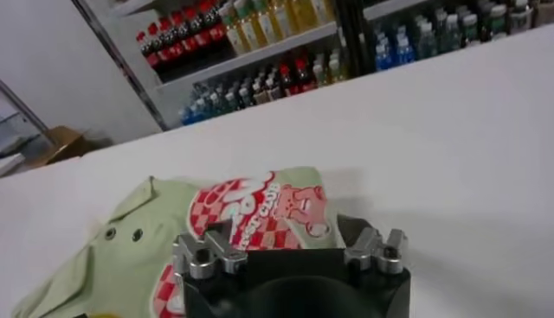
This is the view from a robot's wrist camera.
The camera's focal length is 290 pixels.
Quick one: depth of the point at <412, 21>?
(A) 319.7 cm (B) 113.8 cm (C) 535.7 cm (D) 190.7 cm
(B)
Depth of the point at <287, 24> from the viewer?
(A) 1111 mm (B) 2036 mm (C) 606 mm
(A)
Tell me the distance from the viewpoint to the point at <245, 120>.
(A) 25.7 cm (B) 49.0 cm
(B)
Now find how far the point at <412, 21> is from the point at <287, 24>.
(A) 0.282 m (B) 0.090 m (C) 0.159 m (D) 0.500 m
(D)
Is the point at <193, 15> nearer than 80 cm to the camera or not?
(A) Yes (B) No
(B)
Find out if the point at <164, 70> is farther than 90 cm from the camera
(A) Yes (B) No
(A)
